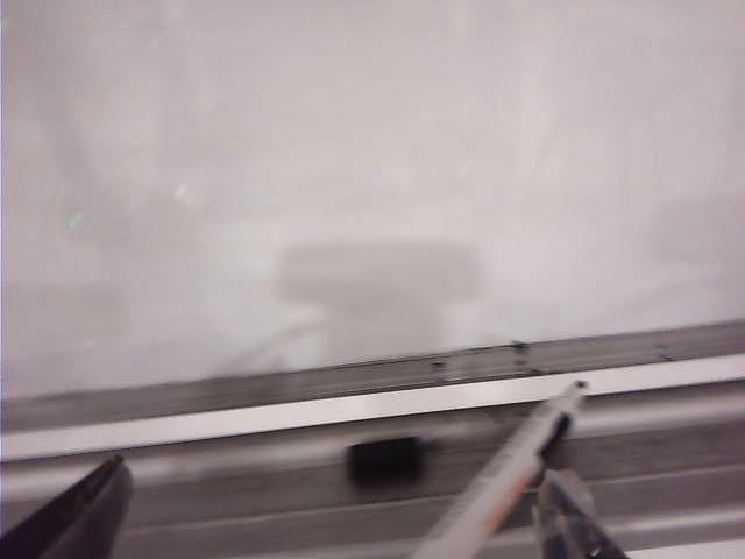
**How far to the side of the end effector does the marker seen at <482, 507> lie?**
4.5 centimeters to the right.

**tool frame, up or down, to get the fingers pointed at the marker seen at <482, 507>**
Down.

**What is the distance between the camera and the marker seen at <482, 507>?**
19.0 centimeters.

